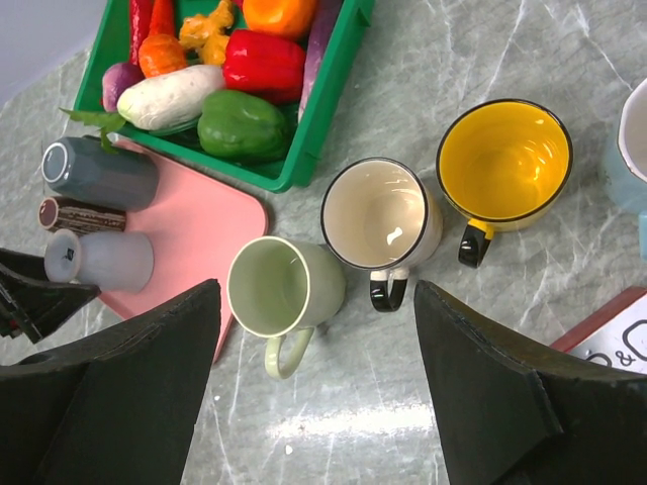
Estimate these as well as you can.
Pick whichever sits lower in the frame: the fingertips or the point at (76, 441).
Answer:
The point at (76, 441)
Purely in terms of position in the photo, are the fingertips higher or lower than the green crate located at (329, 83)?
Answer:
Lower
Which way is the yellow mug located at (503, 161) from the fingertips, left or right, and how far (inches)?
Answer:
6.1 in to the right
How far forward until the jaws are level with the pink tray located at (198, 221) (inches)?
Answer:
10.0 in
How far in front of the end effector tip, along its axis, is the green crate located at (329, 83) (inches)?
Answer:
11.2 in
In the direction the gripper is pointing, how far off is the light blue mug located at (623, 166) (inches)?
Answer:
3.9 in
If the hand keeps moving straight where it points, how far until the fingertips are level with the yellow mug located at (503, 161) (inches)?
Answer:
7.6 in
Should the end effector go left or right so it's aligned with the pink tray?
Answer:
Left
